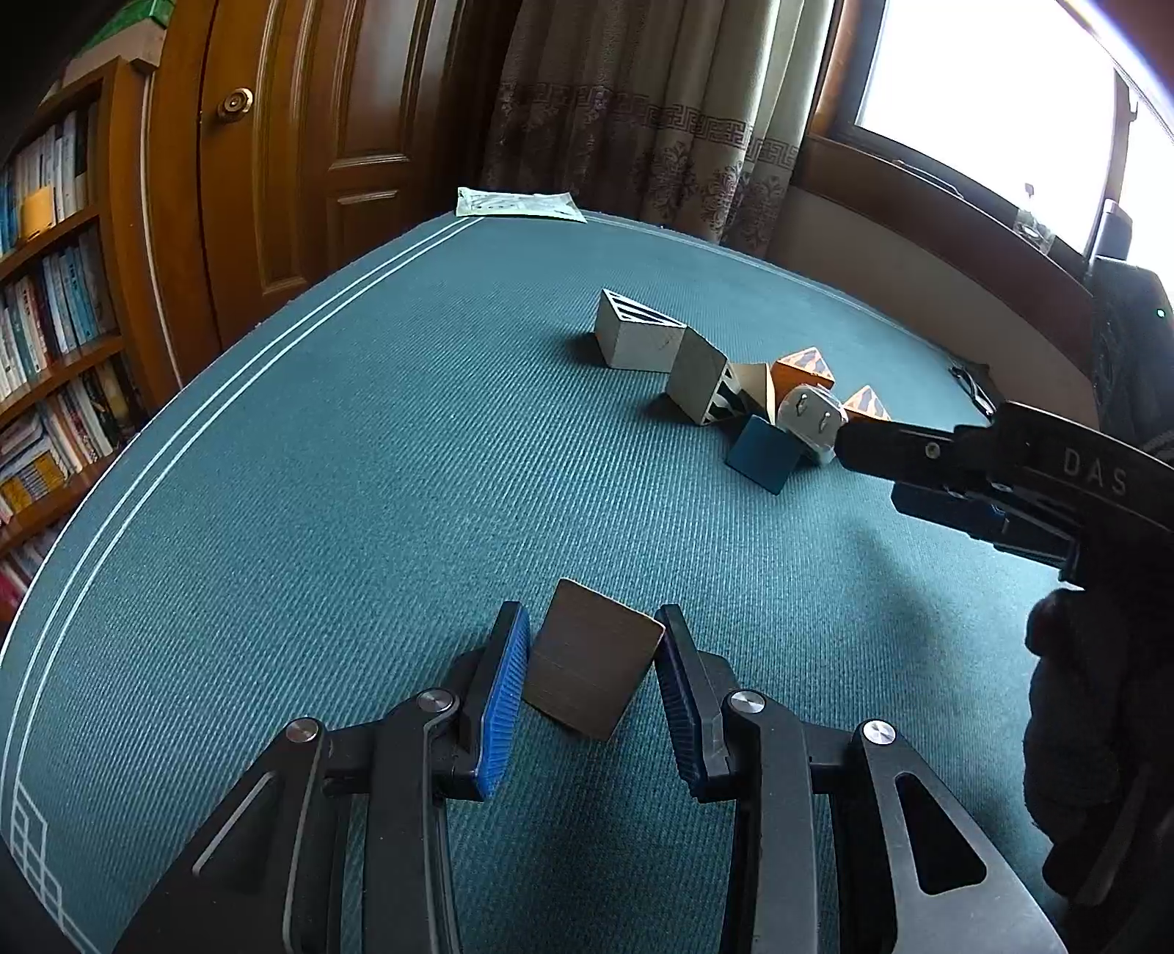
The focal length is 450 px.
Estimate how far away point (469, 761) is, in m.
0.066
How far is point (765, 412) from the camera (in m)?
0.201
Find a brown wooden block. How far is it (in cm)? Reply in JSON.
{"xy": [593, 650], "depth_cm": 10.8}
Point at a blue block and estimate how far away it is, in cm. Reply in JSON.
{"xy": [764, 452], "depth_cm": 19.1}
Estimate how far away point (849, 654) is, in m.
0.140
